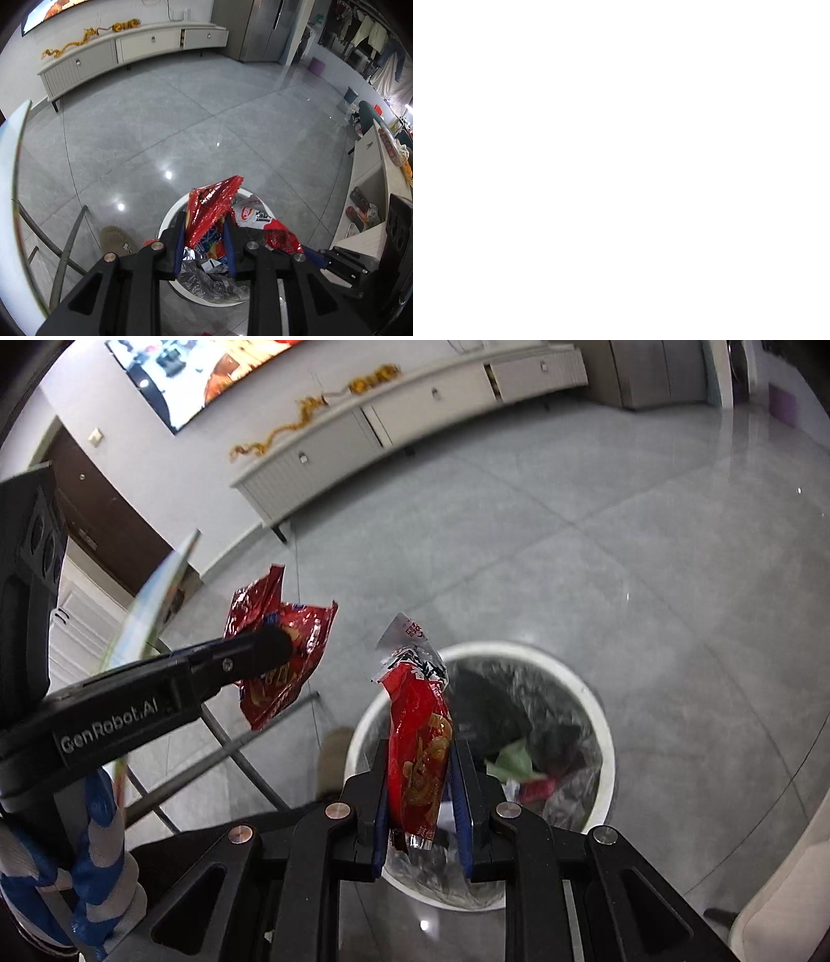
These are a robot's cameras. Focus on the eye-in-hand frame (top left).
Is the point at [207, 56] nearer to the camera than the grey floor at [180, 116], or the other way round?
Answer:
grey floor at [180, 116]
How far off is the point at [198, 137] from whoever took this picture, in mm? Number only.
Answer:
744
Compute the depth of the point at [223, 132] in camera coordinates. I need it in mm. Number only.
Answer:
779
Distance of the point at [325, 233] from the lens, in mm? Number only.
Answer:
561
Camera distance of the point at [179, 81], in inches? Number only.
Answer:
40
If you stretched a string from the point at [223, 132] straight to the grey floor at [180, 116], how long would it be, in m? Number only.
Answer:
0.25
